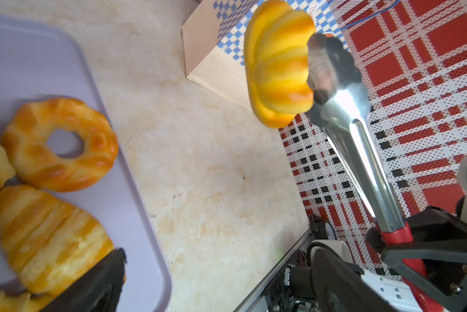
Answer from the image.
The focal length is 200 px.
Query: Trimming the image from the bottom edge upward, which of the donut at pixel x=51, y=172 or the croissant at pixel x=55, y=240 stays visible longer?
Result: the donut
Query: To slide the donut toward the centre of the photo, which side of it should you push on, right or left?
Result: left
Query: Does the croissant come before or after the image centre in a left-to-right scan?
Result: before
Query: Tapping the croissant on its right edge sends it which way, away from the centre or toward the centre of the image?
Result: away from the centre
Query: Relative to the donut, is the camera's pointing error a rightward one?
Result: yes
